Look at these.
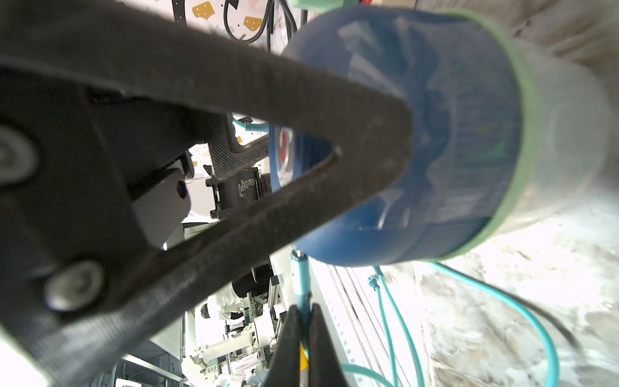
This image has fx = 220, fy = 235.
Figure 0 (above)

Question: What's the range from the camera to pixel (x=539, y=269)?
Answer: Pixel (x=539, y=269) sits about 10.7 cm away.

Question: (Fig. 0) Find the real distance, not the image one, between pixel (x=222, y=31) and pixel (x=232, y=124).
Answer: Roughly 47.2 cm in a straight line.

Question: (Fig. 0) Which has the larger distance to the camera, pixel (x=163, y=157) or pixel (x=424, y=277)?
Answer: The more distant is pixel (x=424, y=277).

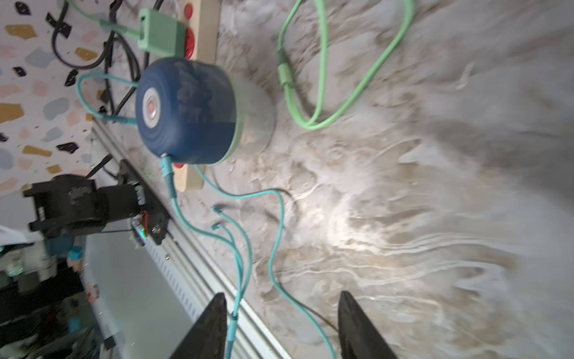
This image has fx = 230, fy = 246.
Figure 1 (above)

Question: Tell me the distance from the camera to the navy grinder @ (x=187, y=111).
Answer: Looks like 16.9 cm.

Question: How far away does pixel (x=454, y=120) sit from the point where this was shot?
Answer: Somewhere near 16.4 cm.

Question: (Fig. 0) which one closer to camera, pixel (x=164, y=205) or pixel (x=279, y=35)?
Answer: Pixel (x=164, y=205) is nearer.

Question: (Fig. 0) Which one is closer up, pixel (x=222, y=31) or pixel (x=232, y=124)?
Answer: That's pixel (x=232, y=124).

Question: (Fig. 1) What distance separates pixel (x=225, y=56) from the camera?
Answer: Maybe 28.9 cm.

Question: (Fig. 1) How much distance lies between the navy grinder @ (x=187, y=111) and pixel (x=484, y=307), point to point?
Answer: It comes to 24.9 cm.

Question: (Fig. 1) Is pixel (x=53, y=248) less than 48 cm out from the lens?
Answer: No.

